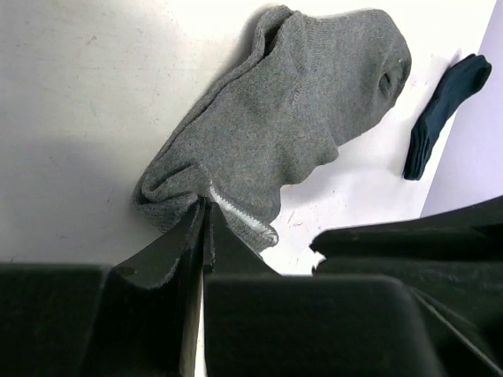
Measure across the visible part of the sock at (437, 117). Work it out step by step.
True span ~ 17.4 cm
Opposite edges: (405, 165), (480, 55)
Span in pixels = sqrt((480 - 405)**2 + (165 - 55)**2) = 133 px
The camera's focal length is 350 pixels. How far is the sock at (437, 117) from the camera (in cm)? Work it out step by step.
Depth = focal length * true span / span in pixels = 350 * 17.4 / 133 = 45.8 cm
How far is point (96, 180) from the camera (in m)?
0.12
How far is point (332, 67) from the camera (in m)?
0.21
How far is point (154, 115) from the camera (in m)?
0.13
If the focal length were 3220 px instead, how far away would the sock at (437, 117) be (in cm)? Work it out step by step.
Depth = focal length * true span / span in pixels = 3220 * 17.4 / 133 = 421.3 cm
